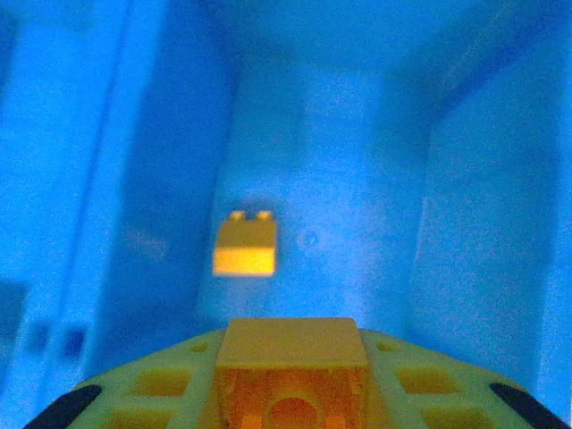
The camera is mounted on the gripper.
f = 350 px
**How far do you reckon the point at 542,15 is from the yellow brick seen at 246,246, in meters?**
0.161

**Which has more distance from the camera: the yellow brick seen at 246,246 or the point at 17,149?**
point at 17,149

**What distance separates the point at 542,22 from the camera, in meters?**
0.133

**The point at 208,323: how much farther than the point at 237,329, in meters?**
0.129

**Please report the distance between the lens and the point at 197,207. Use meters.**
0.184

